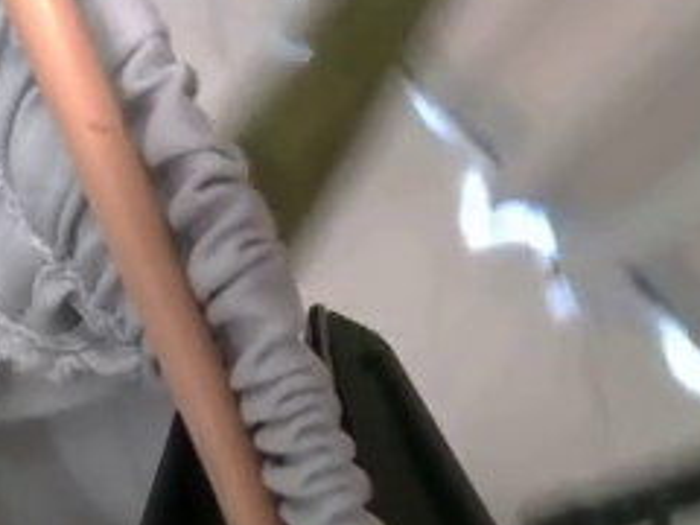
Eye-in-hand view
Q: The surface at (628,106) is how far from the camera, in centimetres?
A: 134.1 centimetres
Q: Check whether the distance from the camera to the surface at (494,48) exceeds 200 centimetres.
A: no
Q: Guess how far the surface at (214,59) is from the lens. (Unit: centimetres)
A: 143.4 centimetres
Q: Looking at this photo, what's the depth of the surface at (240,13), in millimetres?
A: 1494 millimetres
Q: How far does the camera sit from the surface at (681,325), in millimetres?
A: 1561 millimetres
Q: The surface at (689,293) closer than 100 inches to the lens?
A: yes
